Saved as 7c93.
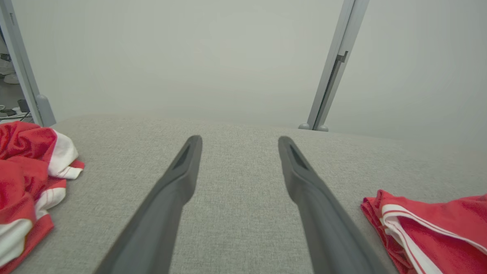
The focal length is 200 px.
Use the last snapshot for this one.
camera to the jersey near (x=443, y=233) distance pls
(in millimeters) approximately 179 mm
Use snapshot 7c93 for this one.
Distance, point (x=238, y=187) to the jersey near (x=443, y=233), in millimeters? approximately 210 mm
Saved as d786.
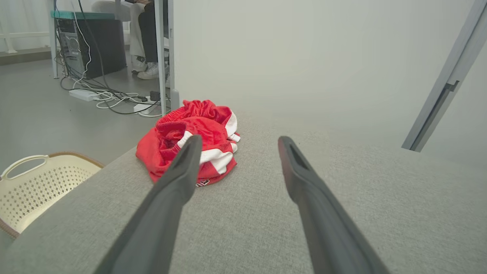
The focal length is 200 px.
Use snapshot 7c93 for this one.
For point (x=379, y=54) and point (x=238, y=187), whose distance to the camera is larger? point (x=379, y=54)
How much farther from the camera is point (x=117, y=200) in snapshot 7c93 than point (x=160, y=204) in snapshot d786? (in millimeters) 157 mm
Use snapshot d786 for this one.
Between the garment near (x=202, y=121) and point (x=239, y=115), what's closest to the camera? the garment near (x=202, y=121)
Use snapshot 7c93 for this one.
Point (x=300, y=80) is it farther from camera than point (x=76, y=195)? yes
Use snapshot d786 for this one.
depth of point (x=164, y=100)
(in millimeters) approximately 1122 mm
